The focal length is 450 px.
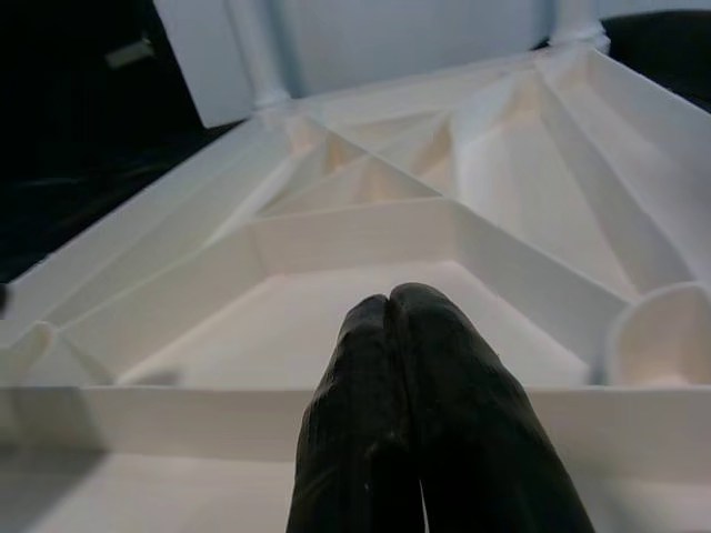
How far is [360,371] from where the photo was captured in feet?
0.22

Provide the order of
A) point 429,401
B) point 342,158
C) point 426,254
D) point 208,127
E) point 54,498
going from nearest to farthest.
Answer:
1. point 429,401
2. point 54,498
3. point 426,254
4. point 342,158
5. point 208,127

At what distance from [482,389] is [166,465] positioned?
13.6cm

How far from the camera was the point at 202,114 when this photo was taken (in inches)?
30.02

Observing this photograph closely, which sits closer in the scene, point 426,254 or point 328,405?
point 328,405

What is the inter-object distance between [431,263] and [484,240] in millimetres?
38

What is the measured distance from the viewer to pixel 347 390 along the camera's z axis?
0.07 meters

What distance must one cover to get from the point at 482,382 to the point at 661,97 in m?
0.27

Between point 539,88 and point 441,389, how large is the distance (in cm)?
39.6

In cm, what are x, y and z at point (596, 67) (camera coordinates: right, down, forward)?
(20.8, -16.7, 39.1)

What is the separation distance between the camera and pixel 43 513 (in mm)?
150

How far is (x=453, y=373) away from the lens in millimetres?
64

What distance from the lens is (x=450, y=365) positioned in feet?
0.21

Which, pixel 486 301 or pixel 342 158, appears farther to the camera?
pixel 342 158

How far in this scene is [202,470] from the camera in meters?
0.15

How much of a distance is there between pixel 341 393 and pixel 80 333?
170mm

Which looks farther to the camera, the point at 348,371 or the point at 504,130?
the point at 504,130

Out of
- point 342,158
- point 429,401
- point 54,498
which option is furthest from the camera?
point 342,158

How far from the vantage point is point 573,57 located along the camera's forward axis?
41.7 cm

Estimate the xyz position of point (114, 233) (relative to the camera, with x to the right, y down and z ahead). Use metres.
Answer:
(-0.145, -0.015, 0.272)

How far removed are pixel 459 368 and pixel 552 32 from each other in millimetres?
490

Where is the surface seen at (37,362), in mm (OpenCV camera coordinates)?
(-124, 40, 176)

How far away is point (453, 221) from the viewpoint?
20.7cm
